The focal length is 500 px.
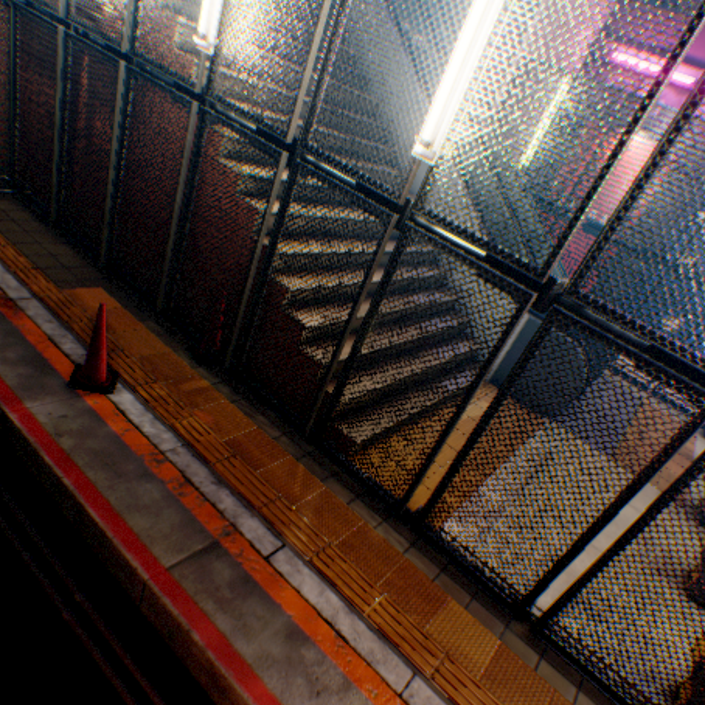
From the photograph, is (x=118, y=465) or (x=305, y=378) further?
(x=305, y=378)

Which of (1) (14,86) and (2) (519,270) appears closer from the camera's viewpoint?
(2) (519,270)

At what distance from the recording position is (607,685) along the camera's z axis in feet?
12.1

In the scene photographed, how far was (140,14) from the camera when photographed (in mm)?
5480

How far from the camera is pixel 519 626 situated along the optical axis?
4.11m

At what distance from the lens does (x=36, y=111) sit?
24.6 feet

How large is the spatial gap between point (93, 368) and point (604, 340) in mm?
4345

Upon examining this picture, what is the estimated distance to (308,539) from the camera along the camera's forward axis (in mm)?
4072

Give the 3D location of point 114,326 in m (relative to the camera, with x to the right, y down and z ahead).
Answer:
(-2.76, -0.27, 5.75)

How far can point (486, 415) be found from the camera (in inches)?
156

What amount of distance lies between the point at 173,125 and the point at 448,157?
318cm

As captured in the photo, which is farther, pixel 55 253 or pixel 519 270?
pixel 55 253

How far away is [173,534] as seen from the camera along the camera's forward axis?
12.0ft

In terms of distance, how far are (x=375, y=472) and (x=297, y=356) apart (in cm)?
147

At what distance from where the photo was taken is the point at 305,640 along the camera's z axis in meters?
3.29

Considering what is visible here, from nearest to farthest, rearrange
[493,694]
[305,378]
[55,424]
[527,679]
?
[493,694], [527,679], [55,424], [305,378]

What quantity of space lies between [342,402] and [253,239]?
2048 mm

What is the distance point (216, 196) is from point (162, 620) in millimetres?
4005

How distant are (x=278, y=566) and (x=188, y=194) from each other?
3.97 m

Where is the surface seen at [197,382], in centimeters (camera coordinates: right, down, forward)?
(-171, 35, 542)

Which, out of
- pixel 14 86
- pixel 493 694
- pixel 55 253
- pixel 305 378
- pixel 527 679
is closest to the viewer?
pixel 493 694

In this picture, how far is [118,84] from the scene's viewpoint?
229 inches

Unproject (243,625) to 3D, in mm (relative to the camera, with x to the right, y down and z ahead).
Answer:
(-761, 1891, 3226)
